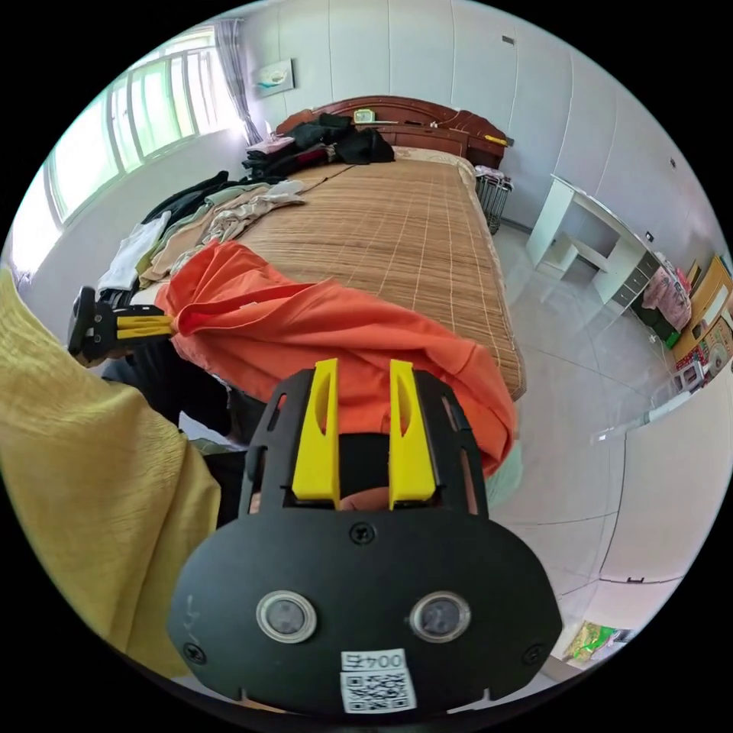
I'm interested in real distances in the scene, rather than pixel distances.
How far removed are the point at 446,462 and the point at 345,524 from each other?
0.040 m

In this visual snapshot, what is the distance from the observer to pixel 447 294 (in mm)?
434

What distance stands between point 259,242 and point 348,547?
80.0cm

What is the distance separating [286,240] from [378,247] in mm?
294

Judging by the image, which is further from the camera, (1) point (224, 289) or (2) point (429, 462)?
(1) point (224, 289)

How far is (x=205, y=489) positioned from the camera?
0.209 m

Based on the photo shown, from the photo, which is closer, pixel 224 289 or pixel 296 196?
pixel 224 289

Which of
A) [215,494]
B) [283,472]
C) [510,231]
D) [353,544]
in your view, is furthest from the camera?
[510,231]

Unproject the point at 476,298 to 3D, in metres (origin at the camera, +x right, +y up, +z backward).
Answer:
(0.242, 0.168, -0.428)

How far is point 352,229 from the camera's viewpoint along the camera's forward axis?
58.7 cm

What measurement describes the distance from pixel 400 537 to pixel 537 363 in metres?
1.460

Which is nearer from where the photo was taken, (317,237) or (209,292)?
(209,292)

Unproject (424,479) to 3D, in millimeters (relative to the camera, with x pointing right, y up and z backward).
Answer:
(18, -34, -63)

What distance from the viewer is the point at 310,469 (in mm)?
65

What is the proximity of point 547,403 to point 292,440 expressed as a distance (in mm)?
1368

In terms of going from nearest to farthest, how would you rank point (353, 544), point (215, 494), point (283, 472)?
point (353, 544)
point (283, 472)
point (215, 494)

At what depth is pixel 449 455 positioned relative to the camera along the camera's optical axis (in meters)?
0.070

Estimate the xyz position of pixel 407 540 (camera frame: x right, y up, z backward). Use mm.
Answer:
(10, -41, -43)

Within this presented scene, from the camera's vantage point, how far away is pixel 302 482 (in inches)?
2.40

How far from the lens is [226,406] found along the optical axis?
2.489 feet

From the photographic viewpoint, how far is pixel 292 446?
0.072 meters

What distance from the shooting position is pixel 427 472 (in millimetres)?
65

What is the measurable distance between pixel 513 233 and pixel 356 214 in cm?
235.2
